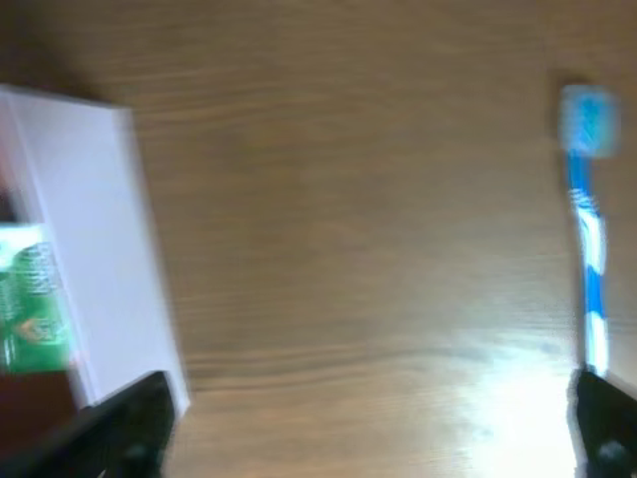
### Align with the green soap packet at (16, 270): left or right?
Left.

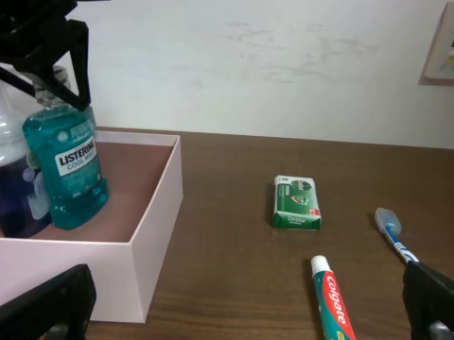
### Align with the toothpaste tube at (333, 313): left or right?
Right.

